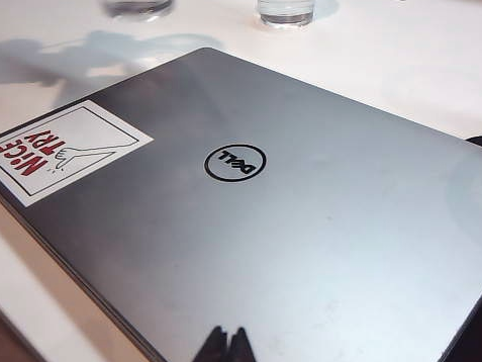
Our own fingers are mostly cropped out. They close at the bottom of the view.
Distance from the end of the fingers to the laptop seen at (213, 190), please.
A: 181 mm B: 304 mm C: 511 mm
A: 181 mm
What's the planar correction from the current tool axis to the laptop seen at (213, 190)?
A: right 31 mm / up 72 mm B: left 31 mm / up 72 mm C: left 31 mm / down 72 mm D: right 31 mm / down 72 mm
C: left 31 mm / down 72 mm
